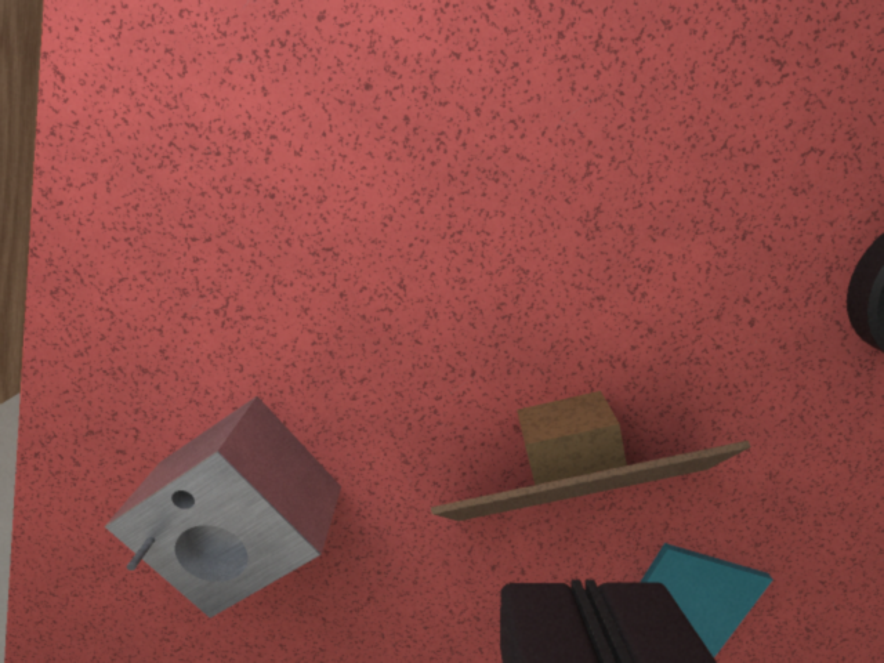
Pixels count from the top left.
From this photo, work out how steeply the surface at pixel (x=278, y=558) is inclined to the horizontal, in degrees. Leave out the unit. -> 0
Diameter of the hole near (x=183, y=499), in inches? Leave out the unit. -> 0.5
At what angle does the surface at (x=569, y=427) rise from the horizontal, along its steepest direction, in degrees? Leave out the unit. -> 89
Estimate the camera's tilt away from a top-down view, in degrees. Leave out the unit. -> 21
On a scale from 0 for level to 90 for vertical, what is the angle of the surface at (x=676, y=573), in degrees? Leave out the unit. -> 0
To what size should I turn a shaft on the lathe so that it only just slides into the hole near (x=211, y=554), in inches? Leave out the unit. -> 1.7
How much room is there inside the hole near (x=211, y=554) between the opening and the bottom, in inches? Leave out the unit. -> 0.7
